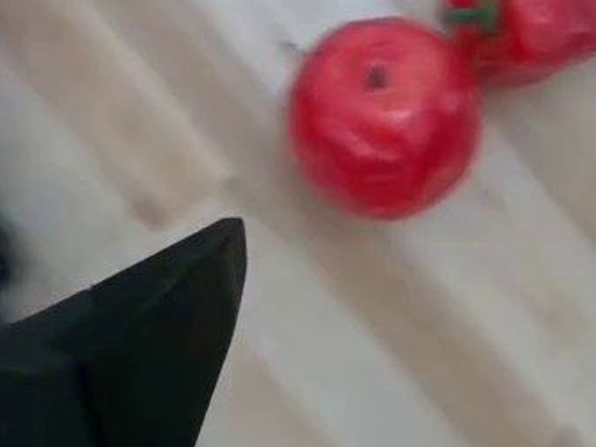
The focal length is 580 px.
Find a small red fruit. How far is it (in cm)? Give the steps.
Location: (384, 100)
Endpoints: (316, 47), (454, 185)
Apparent span = √((454 - 316)² + (185 - 47)²) = 195 px
Real span ≈ 7.3 cm
Distance = focal length · real span / apparent span = 580 · 7.3 / 195 = 21.7 cm
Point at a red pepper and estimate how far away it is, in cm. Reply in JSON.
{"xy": [541, 0], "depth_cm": 22.5}
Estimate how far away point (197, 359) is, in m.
0.085
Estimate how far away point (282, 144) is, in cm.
26.6
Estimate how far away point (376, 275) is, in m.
0.264
